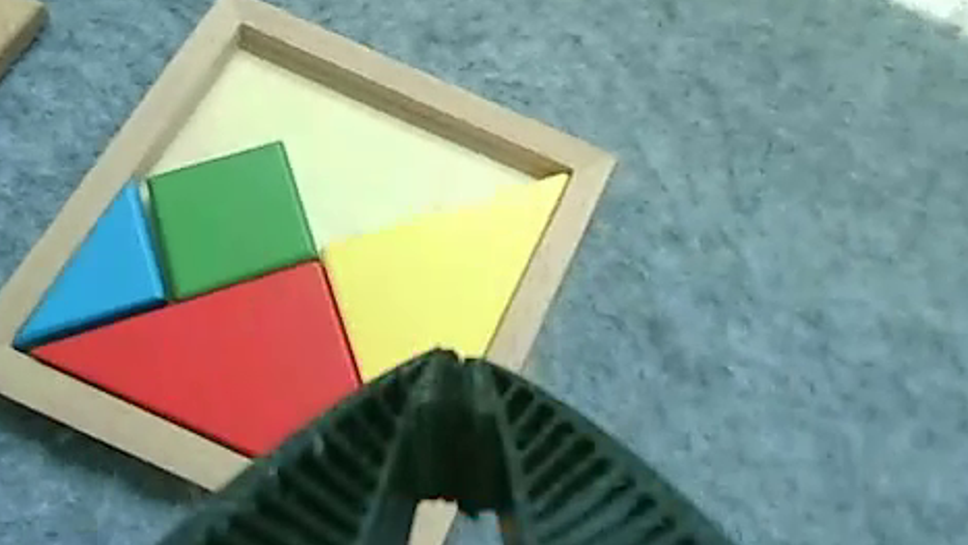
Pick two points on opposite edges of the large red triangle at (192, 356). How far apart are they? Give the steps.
True span ≈ 3.3 cm
Opposite edges: (176, 305), (218, 439)
Apparent span = √((218 − 176)² + (439 − 305)²) = 140 px
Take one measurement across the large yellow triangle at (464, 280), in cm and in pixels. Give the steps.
True span ≈ 3.7 cm
Opposite edges: (443, 211), (485, 348)
Apparent span = √((485 − 443)² + (348 − 211)²) = 143 px
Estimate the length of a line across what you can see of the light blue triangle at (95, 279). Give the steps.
True span ≈ 2.1 cm
Opposite edges: (69, 260), (137, 310)
Apparent span = √((137 − 69)² + (310 − 260)²) = 84 px
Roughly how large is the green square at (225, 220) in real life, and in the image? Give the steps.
True span ≈ 3.4 cm
Opposite edges: (158, 240), (299, 198)
Apparent span = √((299 − 158)² + (240 − 198)²) = 147 px
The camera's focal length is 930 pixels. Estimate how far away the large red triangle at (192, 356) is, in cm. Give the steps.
Distance = focal length × true span / apparent span = 930 × 3.3 / 140 = 21.9 cm
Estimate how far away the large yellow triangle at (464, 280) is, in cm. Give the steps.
Distance = focal length × true span / apparent span = 930 × 3.7 / 143 = 24.1 cm
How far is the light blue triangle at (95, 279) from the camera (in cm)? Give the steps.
Distance = focal length × true span / apparent span = 930 × 2.1 / 84 = 23.2 cm
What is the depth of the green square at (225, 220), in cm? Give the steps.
Distance = focal length × true span / apparent span = 930 × 3.4 / 147 = 21.5 cm
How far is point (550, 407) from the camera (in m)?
0.113
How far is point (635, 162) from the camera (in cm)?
26.1
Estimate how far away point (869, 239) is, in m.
0.259
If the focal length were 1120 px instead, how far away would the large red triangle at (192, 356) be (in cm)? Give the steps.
Distance = focal length × true span / apparent span = 1120 × 3.3 / 140 = 26.4 cm
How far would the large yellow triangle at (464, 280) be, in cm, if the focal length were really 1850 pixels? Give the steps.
Distance = focal length × true span / apparent span = 1850 × 3.7 / 143 = 47.9 cm
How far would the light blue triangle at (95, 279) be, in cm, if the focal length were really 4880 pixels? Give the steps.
Distance = focal length × true span / apparent span = 4880 × 2.1 / 84 = 122.0 cm
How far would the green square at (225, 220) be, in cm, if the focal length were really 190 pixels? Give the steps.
Distance = focal length × true span / apparent span = 190 × 3.4 / 147 = 4.4 cm
